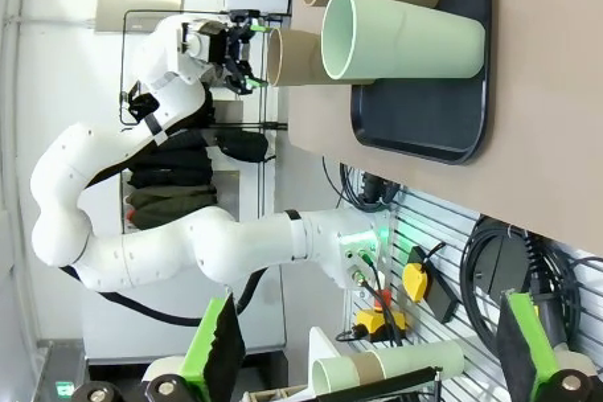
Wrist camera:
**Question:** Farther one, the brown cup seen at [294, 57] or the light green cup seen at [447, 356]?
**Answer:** light green cup

